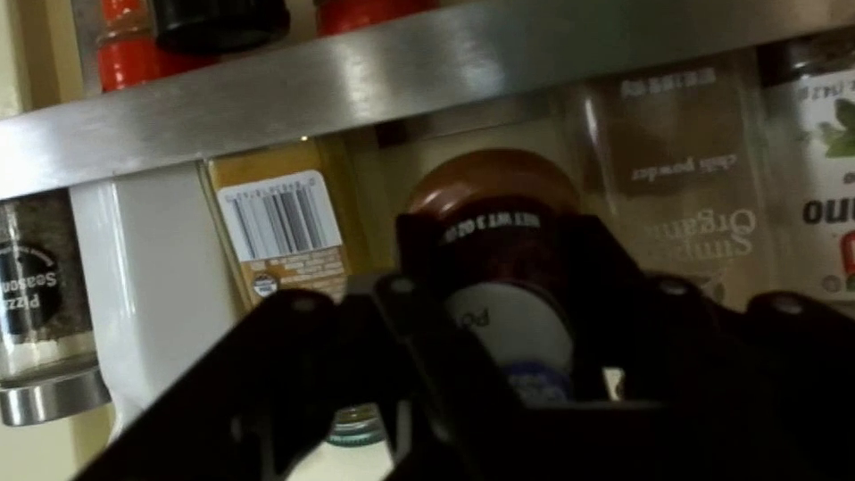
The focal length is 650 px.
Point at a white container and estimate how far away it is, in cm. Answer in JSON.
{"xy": [151, 280], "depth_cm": 20.5}
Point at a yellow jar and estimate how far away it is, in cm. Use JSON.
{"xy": [285, 217], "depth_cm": 19.2}
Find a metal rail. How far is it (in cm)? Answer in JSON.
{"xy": [423, 75], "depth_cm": 16.0}
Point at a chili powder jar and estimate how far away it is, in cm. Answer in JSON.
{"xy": [682, 191], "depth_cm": 15.7}
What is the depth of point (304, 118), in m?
0.171
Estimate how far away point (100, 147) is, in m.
0.191
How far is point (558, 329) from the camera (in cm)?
13.3
